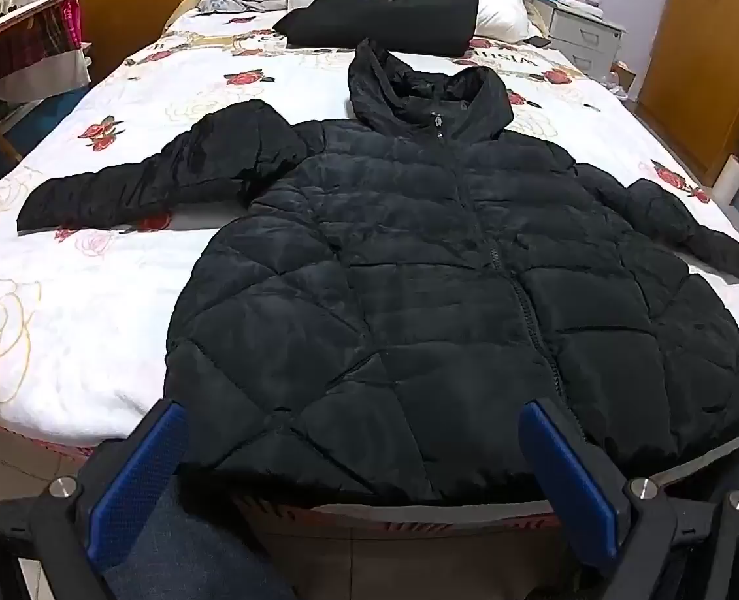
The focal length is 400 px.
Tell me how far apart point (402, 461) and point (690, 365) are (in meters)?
0.197

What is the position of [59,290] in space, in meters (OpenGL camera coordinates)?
(-0.253, 0.005, -0.258)

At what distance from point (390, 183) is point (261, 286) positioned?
175 millimetres

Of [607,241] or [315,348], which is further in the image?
[607,241]

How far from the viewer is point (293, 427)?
178mm

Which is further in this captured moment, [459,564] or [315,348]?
[459,564]

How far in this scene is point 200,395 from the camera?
177 millimetres

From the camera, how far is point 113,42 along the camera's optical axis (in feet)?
3.732

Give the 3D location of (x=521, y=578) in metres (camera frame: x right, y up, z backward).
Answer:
(0.262, -0.472, -0.524)

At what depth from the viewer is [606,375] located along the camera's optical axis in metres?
0.197

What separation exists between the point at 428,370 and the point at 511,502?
0.087m

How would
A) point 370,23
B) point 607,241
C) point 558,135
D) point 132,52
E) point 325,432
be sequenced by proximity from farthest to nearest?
point 132,52 > point 370,23 > point 558,135 > point 607,241 > point 325,432

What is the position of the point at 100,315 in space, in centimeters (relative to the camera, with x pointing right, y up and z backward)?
(-19.4, -1.3, -24.4)

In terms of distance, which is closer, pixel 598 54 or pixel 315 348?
pixel 315 348

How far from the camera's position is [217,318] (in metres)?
0.212

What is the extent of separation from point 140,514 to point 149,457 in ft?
0.046

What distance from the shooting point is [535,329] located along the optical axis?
22.7 cm

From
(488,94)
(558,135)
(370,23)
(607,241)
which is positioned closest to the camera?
(607,241)

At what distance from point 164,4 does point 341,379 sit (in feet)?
5.421

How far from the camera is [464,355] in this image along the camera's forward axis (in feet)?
0.693

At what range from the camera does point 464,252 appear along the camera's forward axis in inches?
11.73

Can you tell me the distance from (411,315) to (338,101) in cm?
53.9

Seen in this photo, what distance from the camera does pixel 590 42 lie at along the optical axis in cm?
125.7
